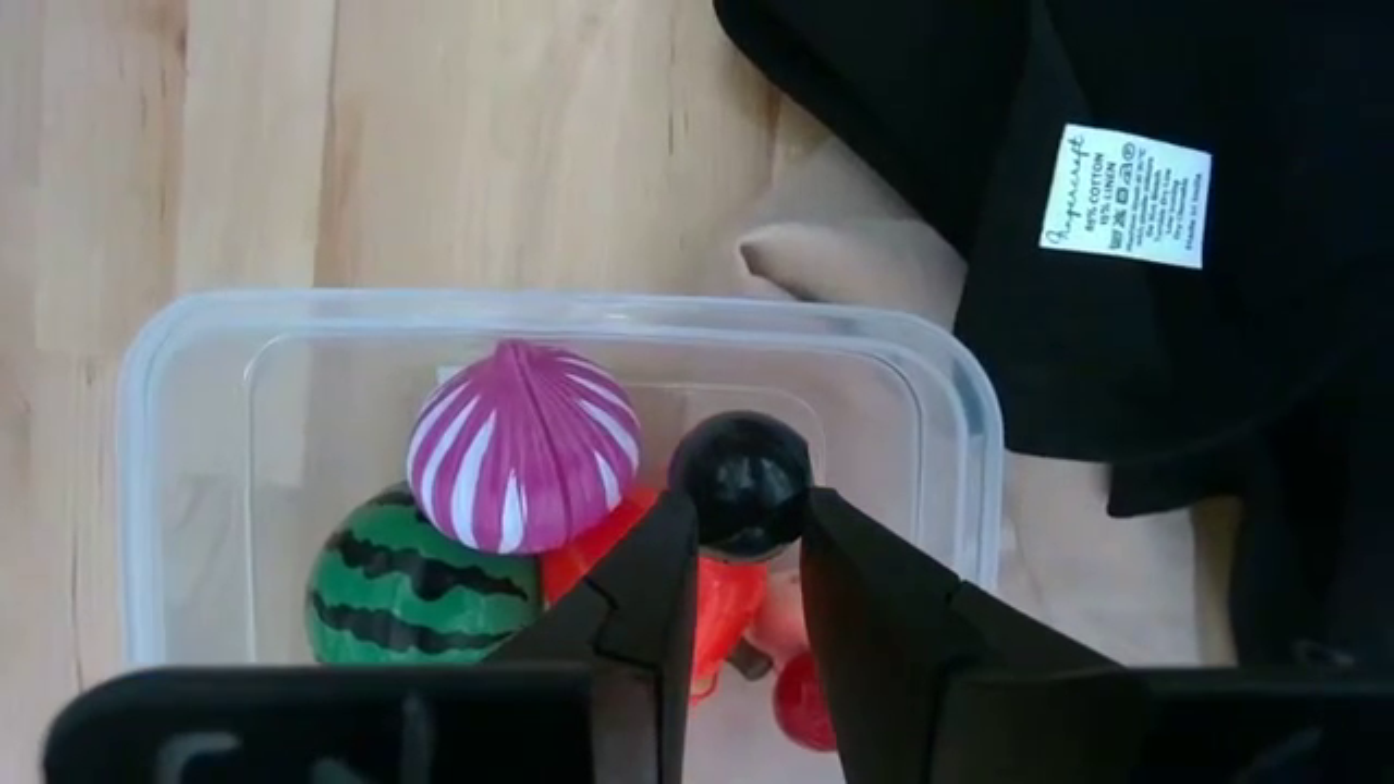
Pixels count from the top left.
Depth of the small white sewn-in tag at <1122, 197> from the viewer? Reply in plain English.
About 14cm from the camera.

Is the small white sewn-in tag at <1122, 197> more than 6cm in width?
no

what is distance of the black cloth at <1220, 260> to the camera
Reply in plain English.
Maybe 15cm.

